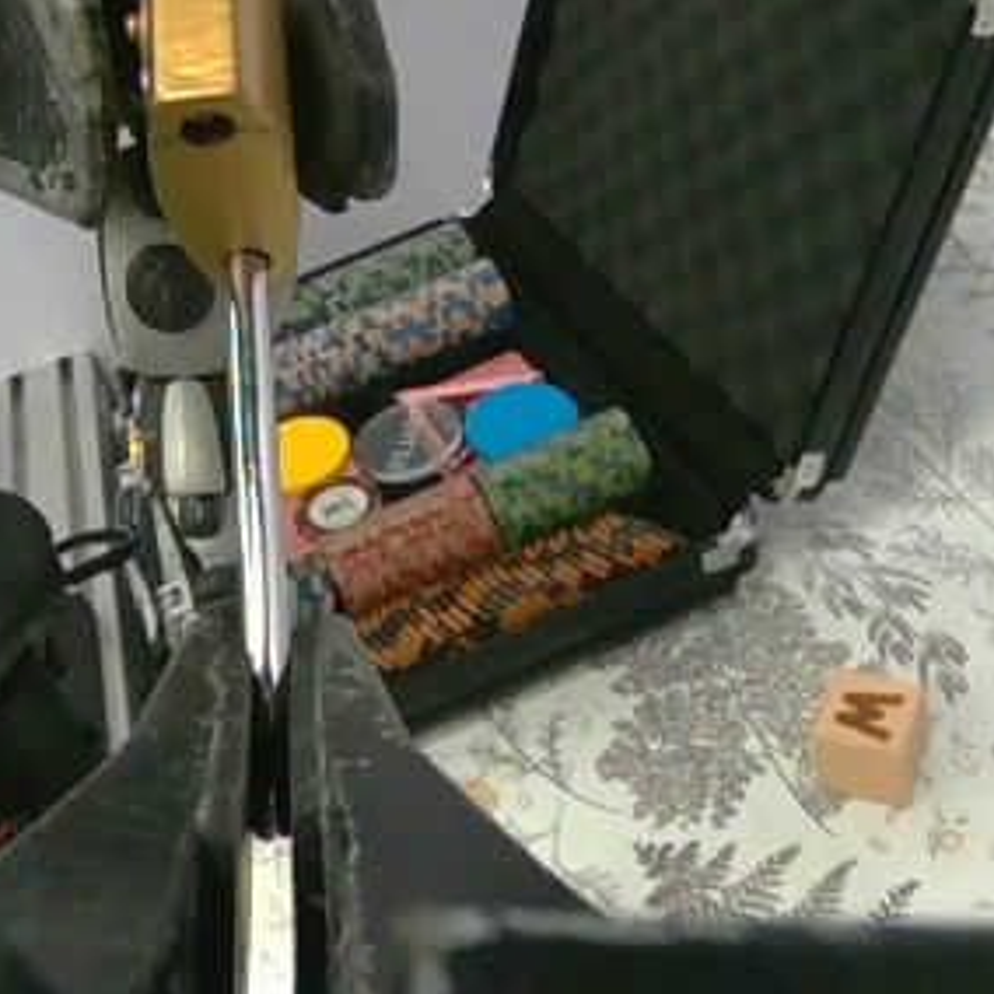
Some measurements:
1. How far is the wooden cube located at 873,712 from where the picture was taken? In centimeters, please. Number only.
49.1
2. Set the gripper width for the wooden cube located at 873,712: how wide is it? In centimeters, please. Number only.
3.4
